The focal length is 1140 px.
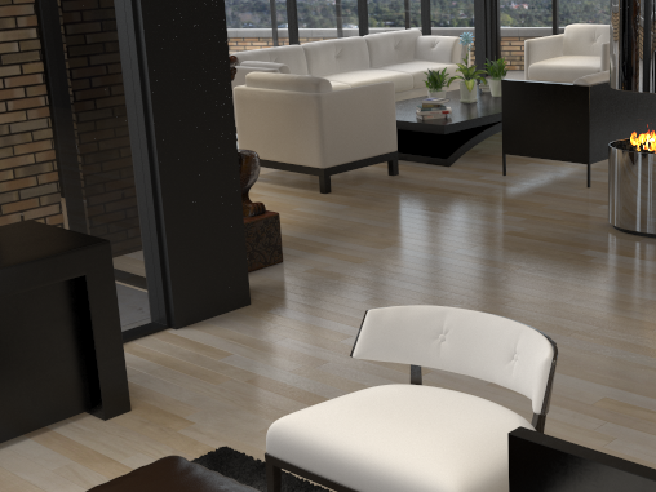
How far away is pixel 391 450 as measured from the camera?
3278 mm

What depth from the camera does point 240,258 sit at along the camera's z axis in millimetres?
6022

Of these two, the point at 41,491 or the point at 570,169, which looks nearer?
the point at 41,491

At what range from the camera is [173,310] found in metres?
5.77

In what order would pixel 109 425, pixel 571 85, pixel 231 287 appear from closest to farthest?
pixel 109 425 → pixel 231 287 → pixel 571 85

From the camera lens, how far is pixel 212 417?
4701 millimetres

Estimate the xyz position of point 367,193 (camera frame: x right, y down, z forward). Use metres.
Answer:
(0.30, -0.39, 8.55)

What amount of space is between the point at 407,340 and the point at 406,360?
0.07m

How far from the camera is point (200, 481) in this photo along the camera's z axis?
10.2ft

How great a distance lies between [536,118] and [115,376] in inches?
186

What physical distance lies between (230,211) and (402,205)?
7.86ft

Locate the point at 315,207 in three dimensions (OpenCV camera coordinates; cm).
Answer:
(-8, -28, 821)

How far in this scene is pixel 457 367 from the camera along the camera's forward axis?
12.2 feet

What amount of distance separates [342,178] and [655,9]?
3.24m

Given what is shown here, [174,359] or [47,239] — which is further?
[174,359]

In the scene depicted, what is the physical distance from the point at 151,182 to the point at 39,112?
0.65m

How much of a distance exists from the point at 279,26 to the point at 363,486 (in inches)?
334

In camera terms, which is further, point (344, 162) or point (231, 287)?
point (344, 162)

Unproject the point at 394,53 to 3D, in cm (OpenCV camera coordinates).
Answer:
(70, -200, 1190)

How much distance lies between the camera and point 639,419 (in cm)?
439

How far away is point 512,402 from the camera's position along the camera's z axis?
464 centimetres

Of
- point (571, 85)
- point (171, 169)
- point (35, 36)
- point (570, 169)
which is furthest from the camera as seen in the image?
point (570, 169)

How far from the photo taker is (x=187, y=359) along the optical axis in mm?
5376
